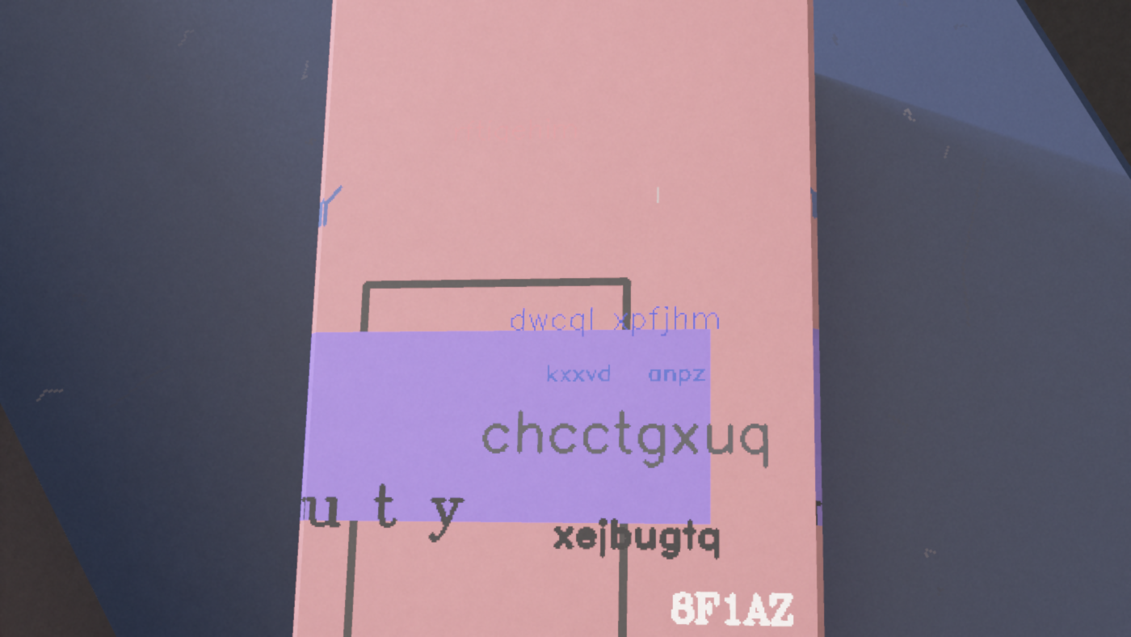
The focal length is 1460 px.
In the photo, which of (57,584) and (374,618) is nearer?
(374,618)

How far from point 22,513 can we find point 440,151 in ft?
0.382

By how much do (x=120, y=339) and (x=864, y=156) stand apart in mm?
143

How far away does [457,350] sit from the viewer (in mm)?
185

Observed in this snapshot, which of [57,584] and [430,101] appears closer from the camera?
[430,101]

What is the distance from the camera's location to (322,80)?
0.926 ft

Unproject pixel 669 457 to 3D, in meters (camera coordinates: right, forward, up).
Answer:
(0.013, 0.178, -0.017)

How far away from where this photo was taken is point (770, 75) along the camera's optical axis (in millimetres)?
188

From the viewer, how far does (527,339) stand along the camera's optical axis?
7.25 inches

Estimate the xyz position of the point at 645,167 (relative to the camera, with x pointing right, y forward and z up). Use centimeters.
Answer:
(1.0, 18.7, 1.9)

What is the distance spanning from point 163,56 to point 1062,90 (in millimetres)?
171

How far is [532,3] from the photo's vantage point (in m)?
0.195

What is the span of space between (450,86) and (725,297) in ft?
0.153

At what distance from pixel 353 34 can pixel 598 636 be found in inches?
3.39

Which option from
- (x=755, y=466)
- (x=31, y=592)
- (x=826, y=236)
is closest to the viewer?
(x=755, y=466)

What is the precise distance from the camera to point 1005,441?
0.249 m

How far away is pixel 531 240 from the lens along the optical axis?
0.614ft

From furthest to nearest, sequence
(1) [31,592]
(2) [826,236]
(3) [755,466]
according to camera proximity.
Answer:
(2) [826,236], (1) [31,592], (3) [755,466]

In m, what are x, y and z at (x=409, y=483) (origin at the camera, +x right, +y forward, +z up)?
(-0.020, 0.182, -0.021)

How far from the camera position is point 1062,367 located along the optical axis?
250mm

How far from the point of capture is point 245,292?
274 mm

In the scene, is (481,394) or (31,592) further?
(31,592)

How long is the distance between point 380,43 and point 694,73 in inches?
1.68
